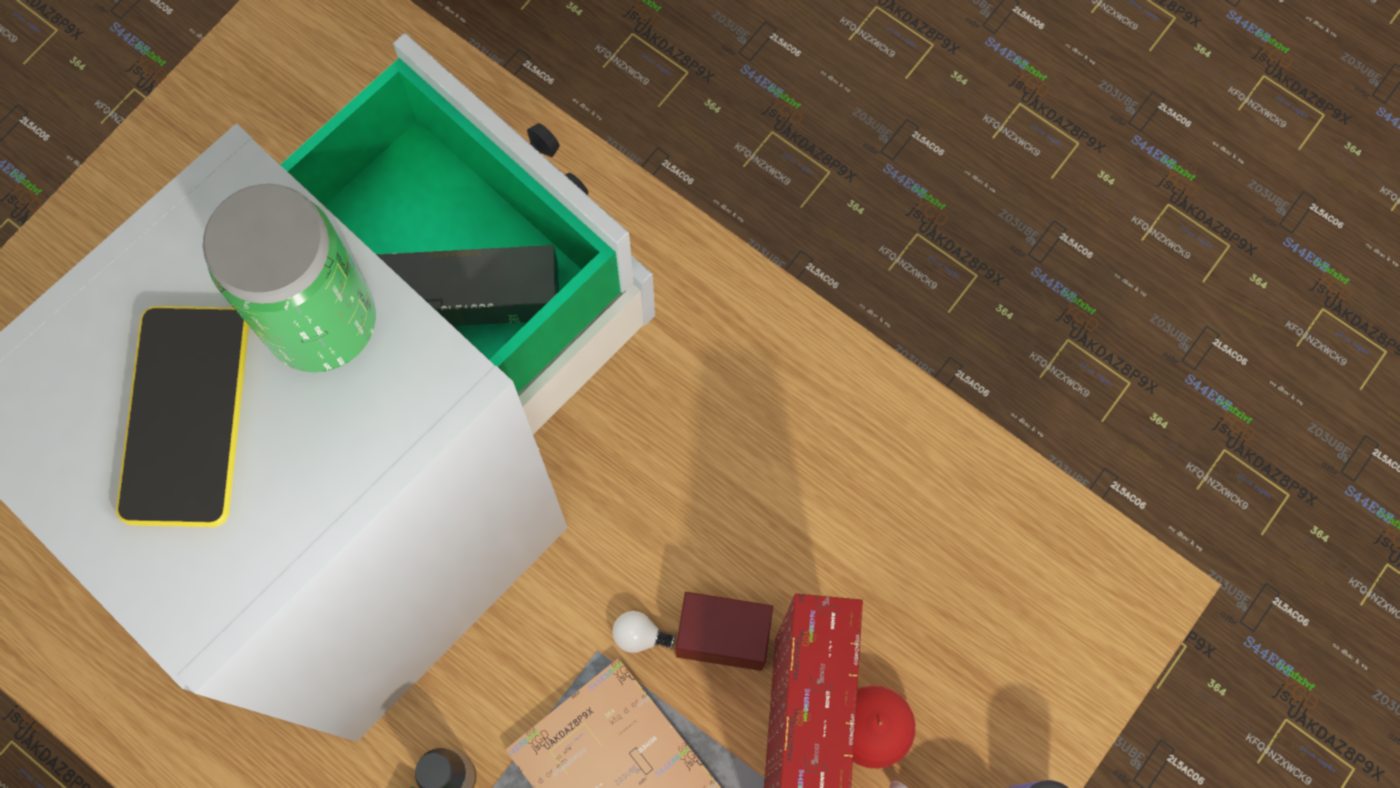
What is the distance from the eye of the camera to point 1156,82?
8.066ft

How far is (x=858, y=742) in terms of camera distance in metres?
1.403

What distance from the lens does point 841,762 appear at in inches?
46.62

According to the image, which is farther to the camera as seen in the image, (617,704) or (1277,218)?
(1277,218)

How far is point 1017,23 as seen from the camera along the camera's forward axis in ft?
8.154

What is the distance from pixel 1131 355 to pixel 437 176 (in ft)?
4.653

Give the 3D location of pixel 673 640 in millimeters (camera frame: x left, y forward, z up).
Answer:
(25, 1462, -232)

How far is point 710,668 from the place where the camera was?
148.2cm

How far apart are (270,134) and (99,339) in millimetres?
638

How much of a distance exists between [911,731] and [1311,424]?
46.17 inches

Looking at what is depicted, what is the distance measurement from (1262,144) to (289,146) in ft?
5.061

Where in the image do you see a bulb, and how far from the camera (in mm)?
(639, 633), 1453 mm

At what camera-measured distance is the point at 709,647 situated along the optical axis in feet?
4.655

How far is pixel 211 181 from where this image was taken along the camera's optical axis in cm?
107.3

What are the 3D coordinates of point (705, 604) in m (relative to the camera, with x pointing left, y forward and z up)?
(-0.005, 1.430, -0.194)

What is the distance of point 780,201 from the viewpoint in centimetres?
239.7

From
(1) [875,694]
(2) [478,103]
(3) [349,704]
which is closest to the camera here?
(2) [478,103]

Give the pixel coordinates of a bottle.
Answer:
[445,770]

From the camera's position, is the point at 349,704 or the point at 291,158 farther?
the point at 349,704
